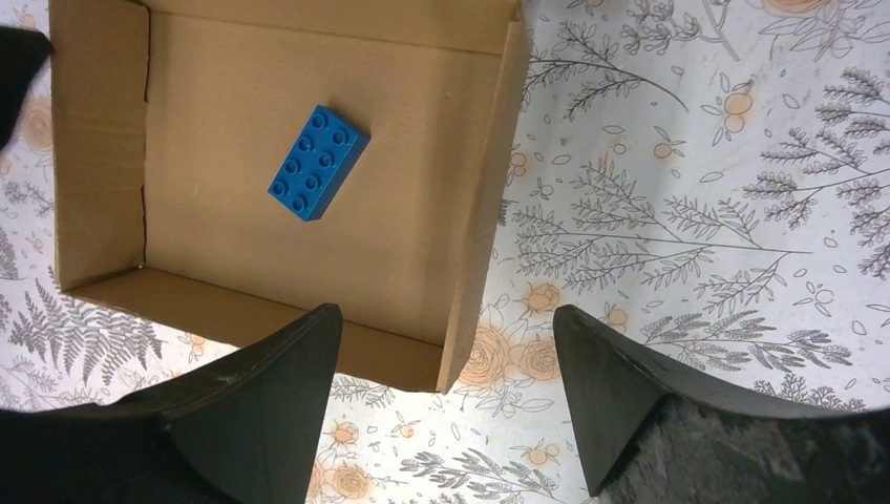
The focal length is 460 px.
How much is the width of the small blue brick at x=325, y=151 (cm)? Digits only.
4
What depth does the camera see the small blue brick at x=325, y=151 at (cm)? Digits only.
27
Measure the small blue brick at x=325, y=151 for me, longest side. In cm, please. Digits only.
6
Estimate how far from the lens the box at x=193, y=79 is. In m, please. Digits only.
0.30
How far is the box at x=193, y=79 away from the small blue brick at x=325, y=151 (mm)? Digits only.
118
